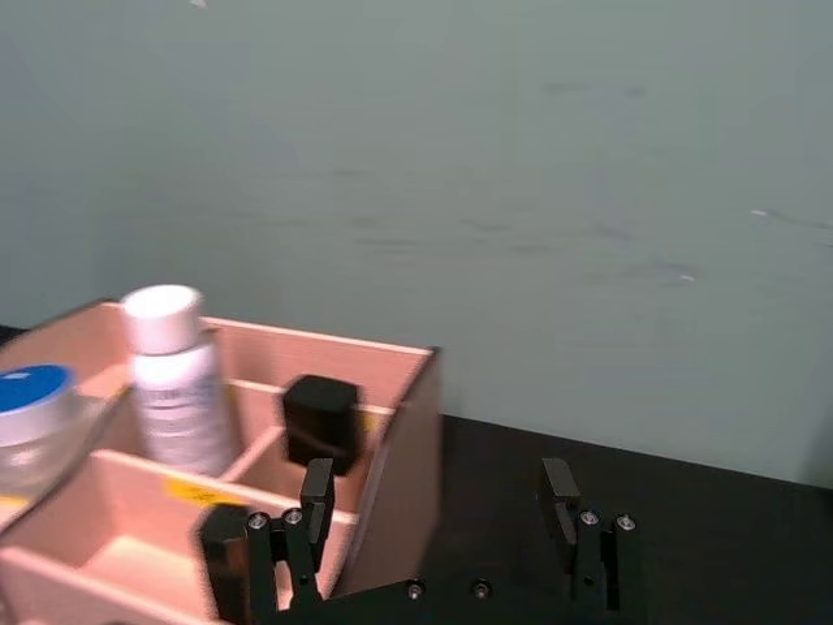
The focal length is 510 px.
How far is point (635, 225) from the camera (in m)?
0.38
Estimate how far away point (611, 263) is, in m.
0.40
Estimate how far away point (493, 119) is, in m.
0.38
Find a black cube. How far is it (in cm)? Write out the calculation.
Pixel: (322, 414)
Opposite edges: (284, 425), (362, 425)
Size in the image = 362 - 284 = 78 px
Actual size ≈ 3.9 cm
Depth = focal length × actual size / size in the image = 510 × 3.9 / 78 = 25.5 cm
